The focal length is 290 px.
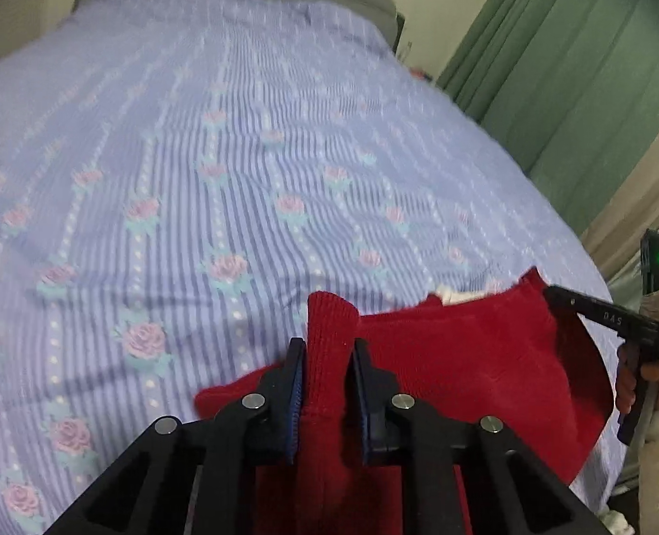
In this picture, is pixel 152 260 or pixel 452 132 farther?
pixel 452 132

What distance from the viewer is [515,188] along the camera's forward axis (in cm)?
53.0

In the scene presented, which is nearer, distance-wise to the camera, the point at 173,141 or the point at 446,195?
the point at 173,141

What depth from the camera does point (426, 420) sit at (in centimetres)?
6.8

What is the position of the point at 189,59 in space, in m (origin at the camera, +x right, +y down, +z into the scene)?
(-0.224, -0.335, 0.343)

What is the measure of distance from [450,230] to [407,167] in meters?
0.100

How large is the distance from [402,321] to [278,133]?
21.6 centimetres

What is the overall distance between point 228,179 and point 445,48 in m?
2.325

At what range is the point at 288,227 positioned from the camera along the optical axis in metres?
0.204

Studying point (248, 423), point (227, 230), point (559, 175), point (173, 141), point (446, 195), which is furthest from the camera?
point (559, 175)

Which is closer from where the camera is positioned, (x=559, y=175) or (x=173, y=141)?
(x=173, y=141)

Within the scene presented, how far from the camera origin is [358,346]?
109 millimetres

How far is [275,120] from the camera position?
0.287 m

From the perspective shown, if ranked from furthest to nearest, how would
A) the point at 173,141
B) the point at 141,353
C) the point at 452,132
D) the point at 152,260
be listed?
1. the point at 452,132
2. the point at 173,141
3. the point at 152,260
4. the point at 141,353

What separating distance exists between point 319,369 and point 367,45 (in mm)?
1223

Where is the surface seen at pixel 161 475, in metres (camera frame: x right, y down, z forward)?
(-0.037, 0.046, 0.045)

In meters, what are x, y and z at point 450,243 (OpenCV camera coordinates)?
(0.124, -0.025, 0.281)

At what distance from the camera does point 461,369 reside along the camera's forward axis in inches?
6.50

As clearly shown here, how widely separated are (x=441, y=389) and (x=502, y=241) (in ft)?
0.907

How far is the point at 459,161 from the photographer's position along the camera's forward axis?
0.439 metres

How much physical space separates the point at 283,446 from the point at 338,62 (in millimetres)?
749

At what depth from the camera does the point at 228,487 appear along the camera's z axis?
0.148 ft

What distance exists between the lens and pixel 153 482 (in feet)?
0.139
